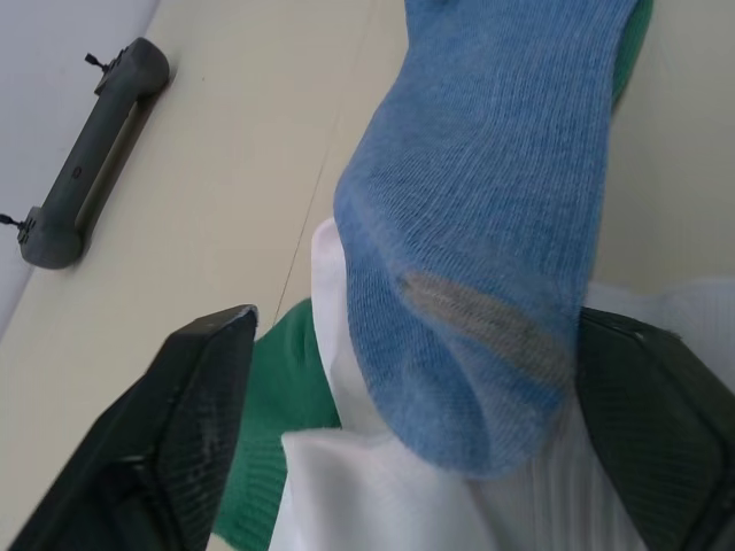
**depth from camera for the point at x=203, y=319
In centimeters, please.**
9.2 centimeters.

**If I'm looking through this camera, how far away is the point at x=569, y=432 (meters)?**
0.082 meters.

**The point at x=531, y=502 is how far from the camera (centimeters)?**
8.3 centimeters.

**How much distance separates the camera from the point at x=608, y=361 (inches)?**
3.0 inches.

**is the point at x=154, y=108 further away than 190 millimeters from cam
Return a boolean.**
True

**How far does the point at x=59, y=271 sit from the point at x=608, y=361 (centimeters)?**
51.1 centimeters.

